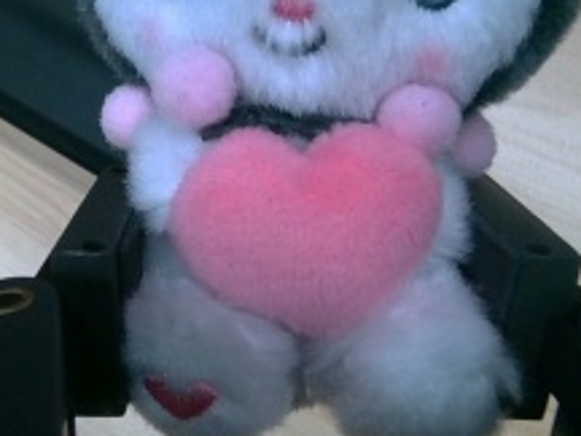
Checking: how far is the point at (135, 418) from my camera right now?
11 in

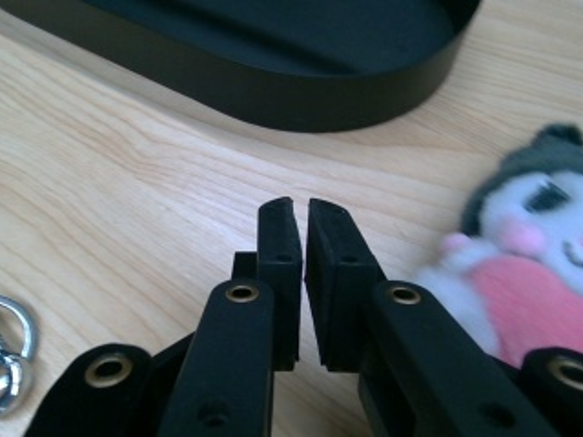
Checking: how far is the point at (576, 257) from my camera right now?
4 in

